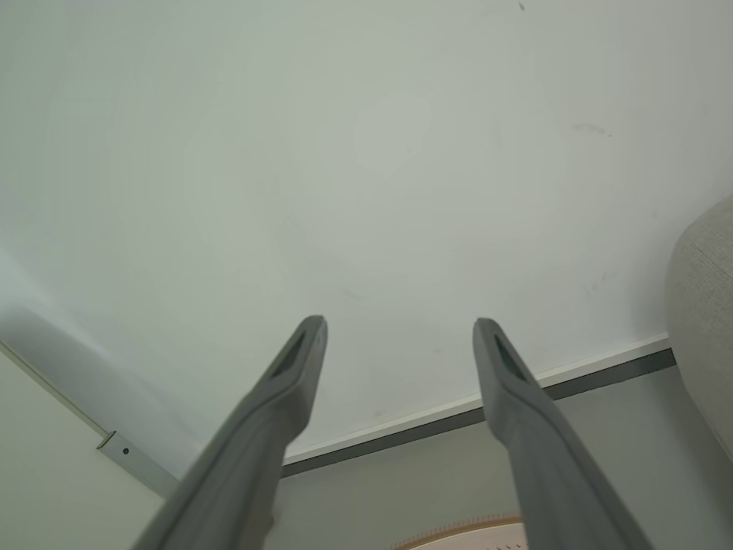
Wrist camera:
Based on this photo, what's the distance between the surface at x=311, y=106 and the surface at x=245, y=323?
around 16.5 inches
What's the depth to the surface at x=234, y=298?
around 28.5 inches
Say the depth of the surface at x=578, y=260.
around 21.3 inches
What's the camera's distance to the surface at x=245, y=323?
around 29.4 inches
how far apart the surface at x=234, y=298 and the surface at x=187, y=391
around 12.9 inches
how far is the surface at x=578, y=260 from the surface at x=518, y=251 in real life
around 3.6 inches
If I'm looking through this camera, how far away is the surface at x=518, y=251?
around 21.9 inches
